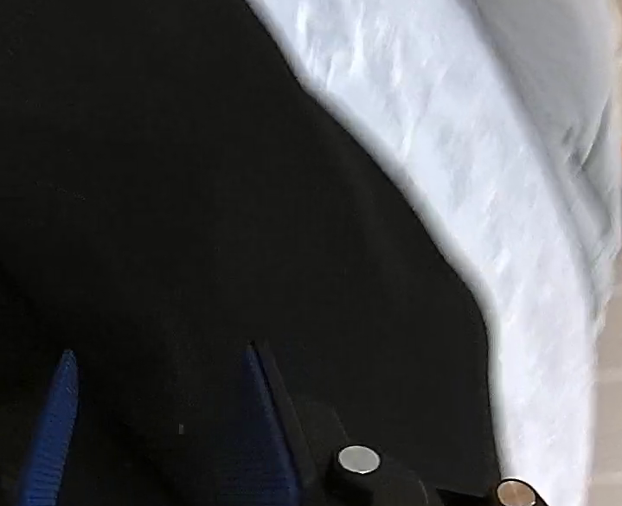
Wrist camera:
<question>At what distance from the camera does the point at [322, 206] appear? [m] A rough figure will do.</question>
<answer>0.24 meters</answer>
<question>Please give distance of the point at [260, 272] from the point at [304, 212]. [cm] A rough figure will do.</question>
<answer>4 centimeters</answer>
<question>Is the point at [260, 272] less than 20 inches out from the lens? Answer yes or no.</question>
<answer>yes</answer>
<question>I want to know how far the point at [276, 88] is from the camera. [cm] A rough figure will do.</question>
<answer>24 centimeters</answer>
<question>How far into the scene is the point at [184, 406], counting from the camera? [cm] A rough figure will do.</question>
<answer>16 centimeters</answer>
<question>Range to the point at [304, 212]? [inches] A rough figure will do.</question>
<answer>9 inches</answer>
